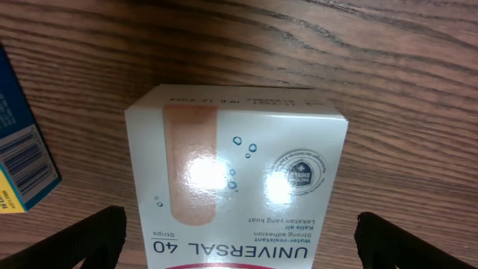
Relative to the claw's center line in the wrist camera, how far up or down is the white Hansaplast box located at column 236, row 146?
1.2 inches up
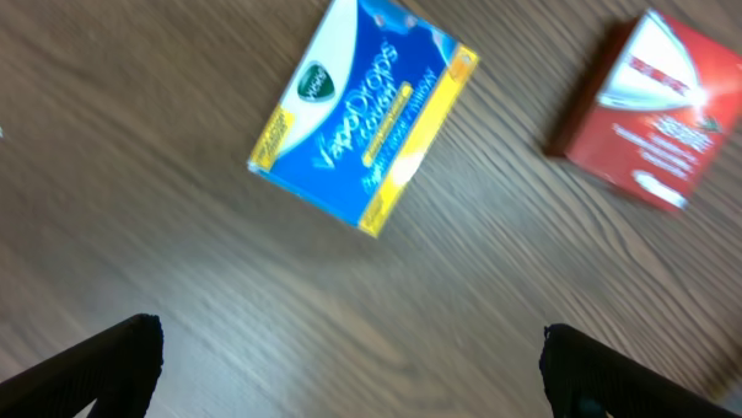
Relative to the claw's center line in the wrist camera, how far up or down is the blue box located at column 382, row 73?
1.5 inches up
